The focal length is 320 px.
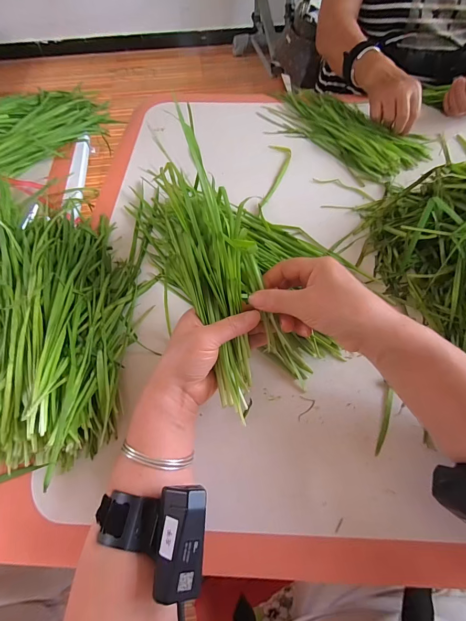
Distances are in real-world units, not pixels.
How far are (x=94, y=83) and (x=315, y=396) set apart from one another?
8.438ft

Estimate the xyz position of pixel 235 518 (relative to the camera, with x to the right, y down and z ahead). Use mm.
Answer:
(3, 205, 310)

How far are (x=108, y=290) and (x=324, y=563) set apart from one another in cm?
37.2

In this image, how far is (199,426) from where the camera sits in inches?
13.57

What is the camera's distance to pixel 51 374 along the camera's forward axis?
30.7 cm

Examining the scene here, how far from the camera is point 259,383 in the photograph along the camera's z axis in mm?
363

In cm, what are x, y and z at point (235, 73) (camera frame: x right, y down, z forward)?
(1.7, -169.0, 224.7)

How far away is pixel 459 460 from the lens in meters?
0.277

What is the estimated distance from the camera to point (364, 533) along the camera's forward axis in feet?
0.966

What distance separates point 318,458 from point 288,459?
31 millimetres

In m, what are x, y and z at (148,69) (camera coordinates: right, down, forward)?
(-0.593, -1.696, 2.221)

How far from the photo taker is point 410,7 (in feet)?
2.033

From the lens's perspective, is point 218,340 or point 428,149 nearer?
point 218,340

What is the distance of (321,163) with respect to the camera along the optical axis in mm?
551

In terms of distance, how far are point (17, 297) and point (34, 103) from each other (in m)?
0.492

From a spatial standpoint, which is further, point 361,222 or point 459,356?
point 361,222

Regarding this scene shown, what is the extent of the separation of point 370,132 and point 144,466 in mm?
627

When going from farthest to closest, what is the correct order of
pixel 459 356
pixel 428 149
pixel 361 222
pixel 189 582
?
1. pixel 428 149
2. pixel 361 222
3. pixel 459 356
4. pixel 189 582

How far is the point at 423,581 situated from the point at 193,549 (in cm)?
20.0

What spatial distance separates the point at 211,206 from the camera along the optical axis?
0.299 m

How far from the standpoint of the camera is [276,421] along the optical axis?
350mm

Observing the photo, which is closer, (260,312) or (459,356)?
(459,356)

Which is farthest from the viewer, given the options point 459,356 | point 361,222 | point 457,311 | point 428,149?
point 428,149
